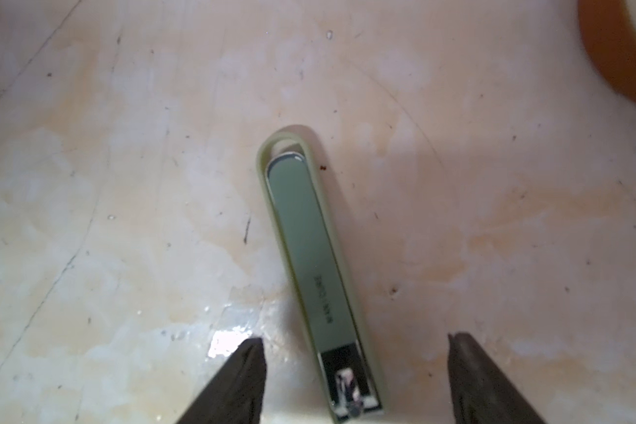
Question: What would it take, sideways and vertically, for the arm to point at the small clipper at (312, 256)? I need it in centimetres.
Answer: Left: 1.3 centimetres, up: 1.7 centimetres

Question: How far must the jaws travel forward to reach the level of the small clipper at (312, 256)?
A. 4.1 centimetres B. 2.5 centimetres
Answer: B. 2.5 centimetres

